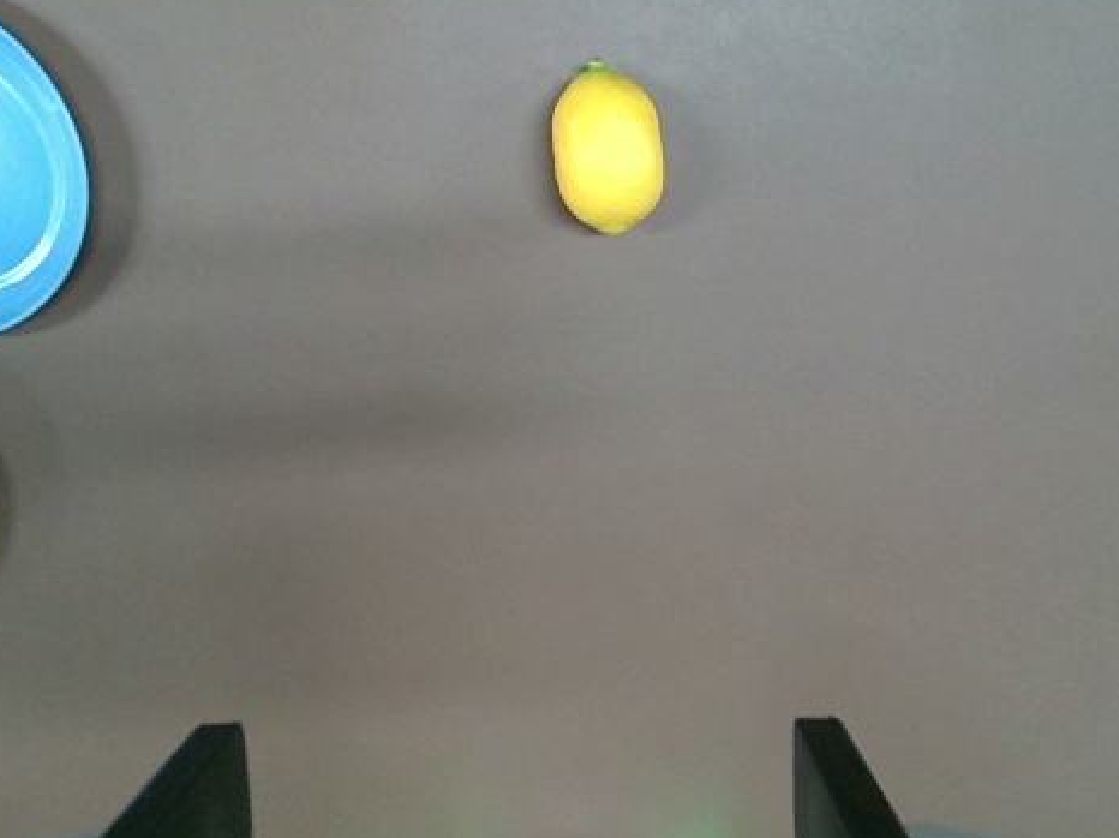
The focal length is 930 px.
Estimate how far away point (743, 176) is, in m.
0.543
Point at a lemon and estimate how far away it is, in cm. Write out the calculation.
Position in the image: (606, 150)
Endpoints: (608, 68), (608, 234)
Size in the image = 234 − 68 = 166 px
Actual size ≈ 8.7 cm
Distance from the camera = focal length × actual size / size in the image = 930 × 8.7 / 166 = 48.7 cm
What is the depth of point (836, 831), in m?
0.123
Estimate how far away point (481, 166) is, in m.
0.538
